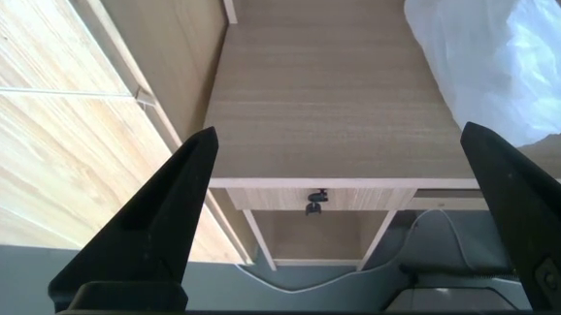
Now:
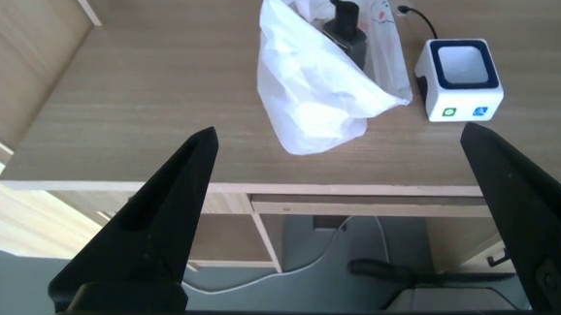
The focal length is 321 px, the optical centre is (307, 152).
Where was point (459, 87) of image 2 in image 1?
out of view
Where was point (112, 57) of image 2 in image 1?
[259, 55]
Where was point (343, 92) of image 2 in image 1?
out of view
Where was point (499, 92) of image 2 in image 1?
out of view
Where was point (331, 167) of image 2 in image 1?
hidden
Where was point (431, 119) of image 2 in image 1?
out of view
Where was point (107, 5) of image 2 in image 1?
[239, 3]
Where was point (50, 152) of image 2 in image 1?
[235, 149]
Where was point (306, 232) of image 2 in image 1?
hidden
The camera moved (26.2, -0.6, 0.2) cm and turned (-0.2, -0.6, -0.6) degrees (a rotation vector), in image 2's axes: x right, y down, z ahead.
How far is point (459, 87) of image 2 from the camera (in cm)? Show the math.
Same point in image 1: out of view, so can't triangulate
Estimated depth ≈ 43.5 cm
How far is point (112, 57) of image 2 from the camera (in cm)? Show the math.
Same point in image 1: (259, 55)
Lens distortion: small
With the camera's turn undone = (259, 55) rotated by (0.2, 0.6, 0.6) degrees = (263, 53)
Disparity in x = 263 − 112 = 151 px
Pixels from centre = 263 − 307 = -44 px
Depth = (focal length × move right − pixels from centre × move ahead) / disparity = (321 × 26.2 − (-44) × 0.2) / 151 = (8410.2 − (-8.8)) / 151 = 8419 / 151 = 55.8 cm
